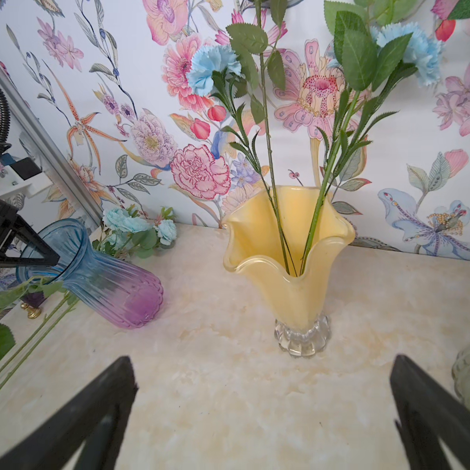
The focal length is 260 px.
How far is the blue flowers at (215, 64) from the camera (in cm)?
30.3
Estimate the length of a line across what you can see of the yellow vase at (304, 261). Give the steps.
Real size ≈ 11.9 cm
Edges: (261, 291), (353, 228)
Size in the image = √((353 - 261)² + (291 - 228)²) = 112 px
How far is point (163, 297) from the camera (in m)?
0.554
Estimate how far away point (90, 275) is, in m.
0.387
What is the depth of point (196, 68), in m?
0.308
